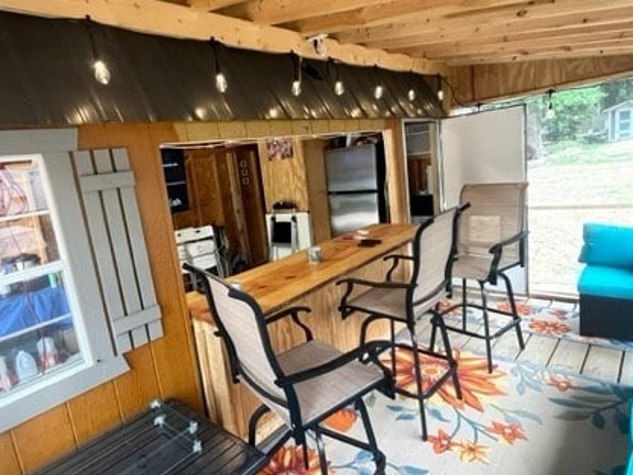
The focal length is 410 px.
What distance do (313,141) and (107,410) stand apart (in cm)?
387

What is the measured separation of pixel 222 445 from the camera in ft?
5.34

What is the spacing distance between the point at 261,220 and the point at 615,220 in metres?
4.11

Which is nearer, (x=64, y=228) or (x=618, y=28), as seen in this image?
(x=64, y=228)

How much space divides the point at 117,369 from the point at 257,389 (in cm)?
69

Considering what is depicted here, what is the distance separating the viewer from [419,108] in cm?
384

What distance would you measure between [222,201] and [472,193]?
11.1 ft

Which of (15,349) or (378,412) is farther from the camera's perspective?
(378,412)

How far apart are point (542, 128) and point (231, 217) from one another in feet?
13.0

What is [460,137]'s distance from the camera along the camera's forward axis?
4.37 meters

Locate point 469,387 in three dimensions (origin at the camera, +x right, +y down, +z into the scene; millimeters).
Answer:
(1048, 1050, 2961)

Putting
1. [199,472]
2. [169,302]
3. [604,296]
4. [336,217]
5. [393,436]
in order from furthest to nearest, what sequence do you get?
[336,217], [604,296], [393,436], [169,302], [199,472]

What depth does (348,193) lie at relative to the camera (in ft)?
15.6

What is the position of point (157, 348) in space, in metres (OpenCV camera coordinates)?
(-0.81, 0.56, 1.97)

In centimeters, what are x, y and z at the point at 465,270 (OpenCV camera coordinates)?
(113, 26, 328)

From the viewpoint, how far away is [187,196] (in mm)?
5270

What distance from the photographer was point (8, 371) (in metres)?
1.54

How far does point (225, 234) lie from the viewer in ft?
18.4

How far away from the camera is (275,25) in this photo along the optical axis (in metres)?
2.36

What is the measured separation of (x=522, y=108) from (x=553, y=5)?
1.91 m

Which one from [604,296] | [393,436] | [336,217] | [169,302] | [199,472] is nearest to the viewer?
[199,472]

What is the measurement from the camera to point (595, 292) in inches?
136

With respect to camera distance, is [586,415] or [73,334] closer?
[73,334]
